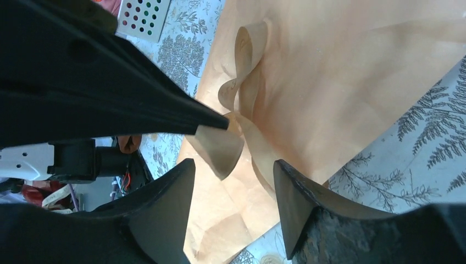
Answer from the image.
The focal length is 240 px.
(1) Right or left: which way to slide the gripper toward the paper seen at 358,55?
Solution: right
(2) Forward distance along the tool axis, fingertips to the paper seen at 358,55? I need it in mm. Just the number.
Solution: 57
